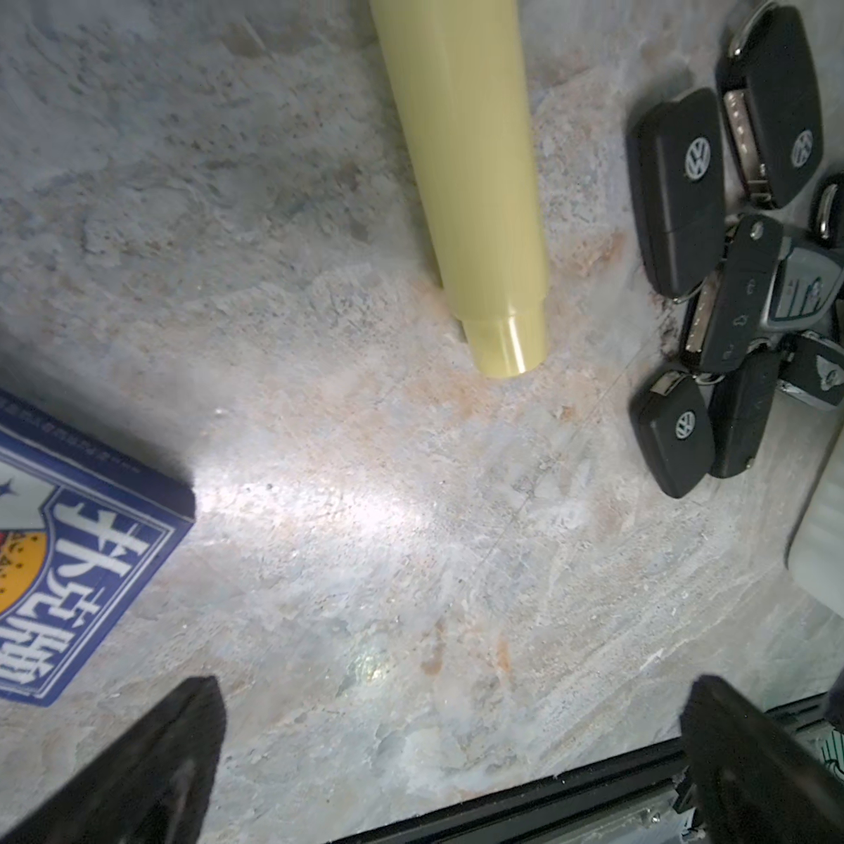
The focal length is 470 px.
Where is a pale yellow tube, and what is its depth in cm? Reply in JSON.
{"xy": [450, 42], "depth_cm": 10.2}
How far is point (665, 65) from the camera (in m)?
0.163
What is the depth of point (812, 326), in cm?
26.6
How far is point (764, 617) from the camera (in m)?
0.389
